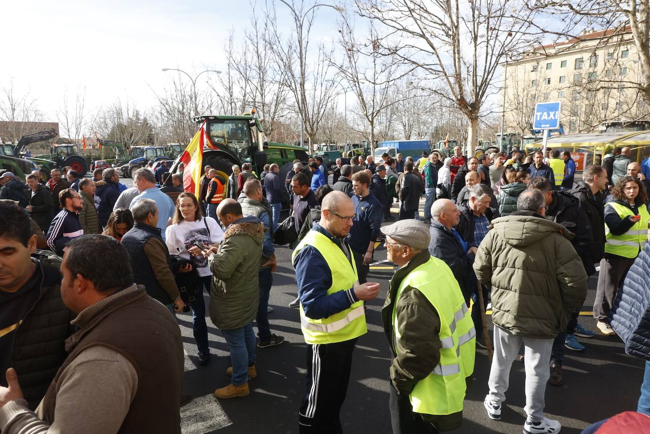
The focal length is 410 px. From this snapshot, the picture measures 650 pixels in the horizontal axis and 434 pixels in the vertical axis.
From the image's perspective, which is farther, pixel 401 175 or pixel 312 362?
pixel 401 175

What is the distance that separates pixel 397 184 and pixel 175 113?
87.1ft

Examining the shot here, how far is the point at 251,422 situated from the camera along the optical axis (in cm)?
335

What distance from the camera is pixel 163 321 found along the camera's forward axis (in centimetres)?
173

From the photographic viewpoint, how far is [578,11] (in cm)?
981

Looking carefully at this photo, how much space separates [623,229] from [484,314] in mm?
1922

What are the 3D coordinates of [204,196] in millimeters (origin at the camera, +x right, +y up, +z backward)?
(-2792, 477, -9398)

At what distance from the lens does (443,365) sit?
224 centimetres

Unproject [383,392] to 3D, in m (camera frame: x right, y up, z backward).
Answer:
(0.54, -1.61, -3.74)

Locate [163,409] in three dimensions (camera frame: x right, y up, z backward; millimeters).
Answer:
(-644, -767, -1620)

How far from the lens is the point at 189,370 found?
4.22 metres

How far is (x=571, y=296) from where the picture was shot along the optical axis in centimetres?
296

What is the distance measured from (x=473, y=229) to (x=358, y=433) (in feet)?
8.27

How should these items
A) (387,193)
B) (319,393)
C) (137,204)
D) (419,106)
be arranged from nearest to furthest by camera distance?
(319,393) → (137,204) → (387,193) → (419,106)

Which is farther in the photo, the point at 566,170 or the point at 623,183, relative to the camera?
the point at 566,170

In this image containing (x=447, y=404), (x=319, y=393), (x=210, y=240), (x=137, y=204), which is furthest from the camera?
(x=210, y=240)

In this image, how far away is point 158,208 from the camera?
5.44 meters

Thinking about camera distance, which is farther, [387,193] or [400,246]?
[387,193]

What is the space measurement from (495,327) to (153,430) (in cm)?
273

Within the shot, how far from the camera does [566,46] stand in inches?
427

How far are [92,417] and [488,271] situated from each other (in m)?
2.93

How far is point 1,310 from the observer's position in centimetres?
199

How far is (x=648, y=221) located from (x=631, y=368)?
65.1 inches
